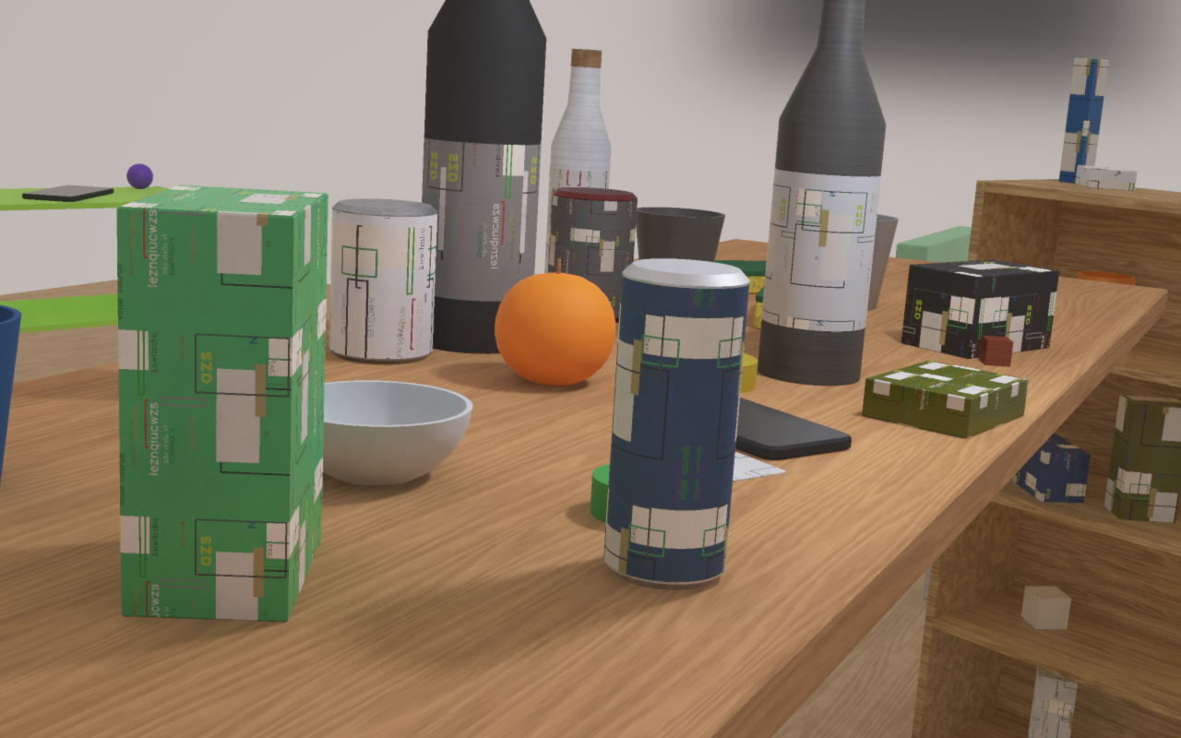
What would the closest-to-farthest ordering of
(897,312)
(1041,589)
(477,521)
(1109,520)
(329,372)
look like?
(477,521)
(329,372)
(897,312)
(1109,520)
(1041,589)

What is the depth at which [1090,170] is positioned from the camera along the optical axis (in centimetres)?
213.3

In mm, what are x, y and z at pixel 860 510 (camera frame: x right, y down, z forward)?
(138, 72, 710)

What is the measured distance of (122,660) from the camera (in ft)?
1.597

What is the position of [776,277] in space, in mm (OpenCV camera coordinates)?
(134, -66, 1001)

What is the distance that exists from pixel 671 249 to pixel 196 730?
91.8cm

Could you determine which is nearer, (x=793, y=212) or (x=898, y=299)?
(x=793, y=212)

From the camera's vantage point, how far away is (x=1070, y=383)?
1.066m

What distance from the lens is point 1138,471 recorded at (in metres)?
2.056

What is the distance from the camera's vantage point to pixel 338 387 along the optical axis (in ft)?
2.465

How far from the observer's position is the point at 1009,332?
3.813ft

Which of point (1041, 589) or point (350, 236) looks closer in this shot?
point (350, 236)

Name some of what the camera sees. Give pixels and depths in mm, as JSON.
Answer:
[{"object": "box", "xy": [945, 398], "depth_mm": 875}]

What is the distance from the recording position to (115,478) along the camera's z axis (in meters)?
0.689

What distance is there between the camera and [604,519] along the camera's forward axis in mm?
666

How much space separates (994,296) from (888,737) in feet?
4.801

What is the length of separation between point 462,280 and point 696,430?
0.487 m

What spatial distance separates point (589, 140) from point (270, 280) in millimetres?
884
